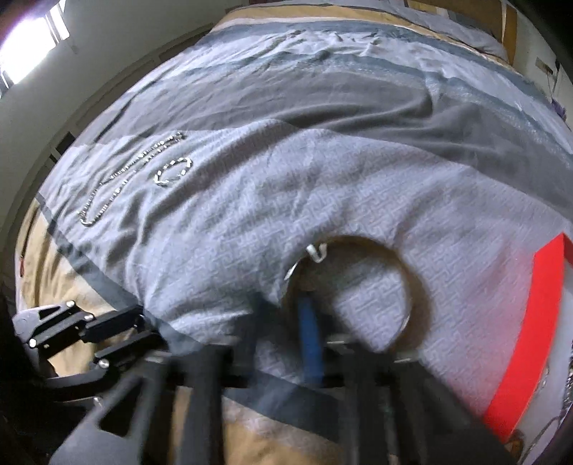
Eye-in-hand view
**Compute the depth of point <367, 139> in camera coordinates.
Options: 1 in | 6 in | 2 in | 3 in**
6 in

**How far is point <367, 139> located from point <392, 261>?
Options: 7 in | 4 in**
4 in

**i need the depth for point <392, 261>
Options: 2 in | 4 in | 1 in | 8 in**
4 in

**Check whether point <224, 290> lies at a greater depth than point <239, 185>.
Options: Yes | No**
No

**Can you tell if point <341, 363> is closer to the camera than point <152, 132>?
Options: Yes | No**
Yes

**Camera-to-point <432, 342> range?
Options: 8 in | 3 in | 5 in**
3 in

